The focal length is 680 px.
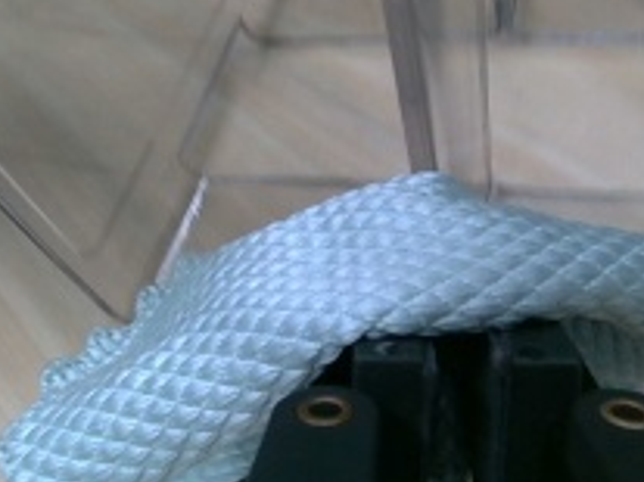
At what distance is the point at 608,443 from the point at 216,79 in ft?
0.571

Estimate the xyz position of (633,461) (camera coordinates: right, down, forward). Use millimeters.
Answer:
(28, 20, 58)

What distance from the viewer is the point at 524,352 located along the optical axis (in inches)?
2.88

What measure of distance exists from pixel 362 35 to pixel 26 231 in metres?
0.112

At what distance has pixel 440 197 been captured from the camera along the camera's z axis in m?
0.090

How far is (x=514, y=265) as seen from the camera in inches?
3.18

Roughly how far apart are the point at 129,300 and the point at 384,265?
10.2cm

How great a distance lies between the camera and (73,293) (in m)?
0.174

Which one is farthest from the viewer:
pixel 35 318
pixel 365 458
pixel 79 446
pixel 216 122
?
pixel 216 122

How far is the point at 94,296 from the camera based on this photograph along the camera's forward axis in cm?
17.2

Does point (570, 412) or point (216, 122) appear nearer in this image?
point (570, 412)

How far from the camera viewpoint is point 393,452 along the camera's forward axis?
0.245ft

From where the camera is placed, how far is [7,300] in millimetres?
178

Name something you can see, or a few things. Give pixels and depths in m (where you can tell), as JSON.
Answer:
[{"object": "cloth", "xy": [396, 284], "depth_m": 0.082}, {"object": "clear divider", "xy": [443, 32]}]

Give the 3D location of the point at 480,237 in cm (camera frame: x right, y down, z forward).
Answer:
(2.0, 0.0, 8.3)

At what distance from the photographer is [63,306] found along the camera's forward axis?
0.566 ft

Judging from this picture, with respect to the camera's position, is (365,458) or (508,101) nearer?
(365,458)

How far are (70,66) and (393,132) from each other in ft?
0.386
